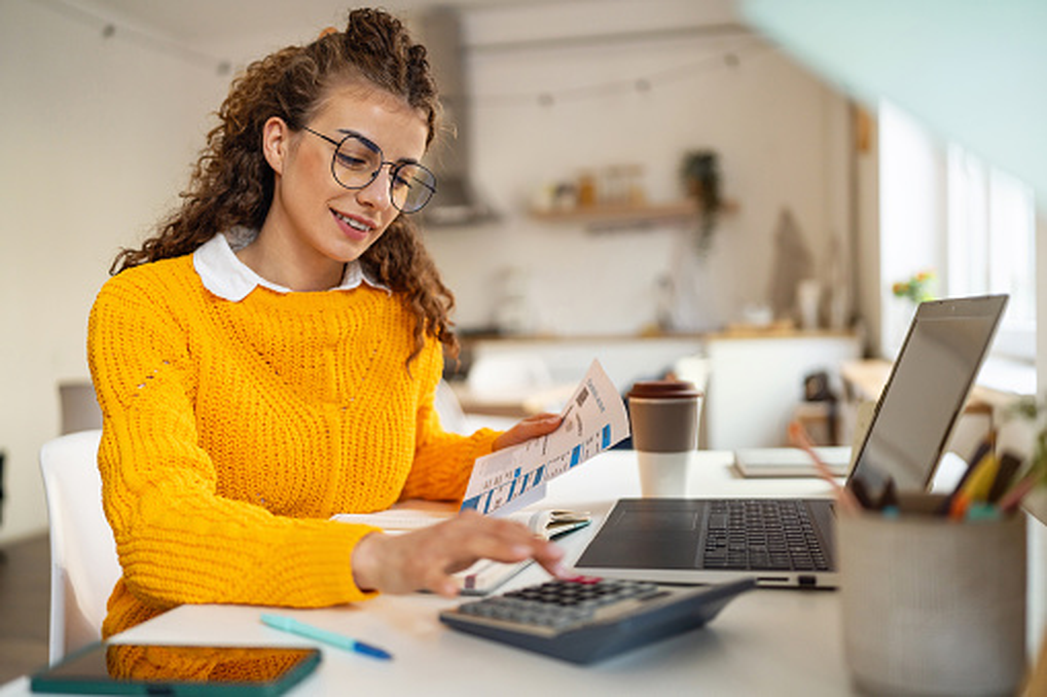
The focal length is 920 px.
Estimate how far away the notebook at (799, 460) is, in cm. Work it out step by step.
Opposite edges: (733, 464), (850, 461)
Real size parallel to the image plane ≈ 18.4 cm
Apparent size = √((850 - 733)² + (464 - 461)²) = 117 px
Depth = focal length · real size / apparent size = 920 · 18.4 / 117 = 144.7 cm
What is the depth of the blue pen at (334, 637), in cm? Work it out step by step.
Opposite edges: (261, 617), (392, 657)
Real size parallel to the image plane ≈ 10.5 cm
Apparent size = √((392 - 261)² + (657 - 617)²) = 137 px
Depth = focal length · real size / apparent size = 920 · 10.5 / 137 = 70.5 cm
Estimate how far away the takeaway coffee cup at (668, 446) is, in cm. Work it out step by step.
Opposite edges: (664, 380), (664, 497)
Real size parallel to the image plane ≈ 15.3 cm
Apparent size = 497 - 380 = 117 px
Depth = focal length · real size / apparent size = 920 · 15.3 / 117 = 120.3 cm
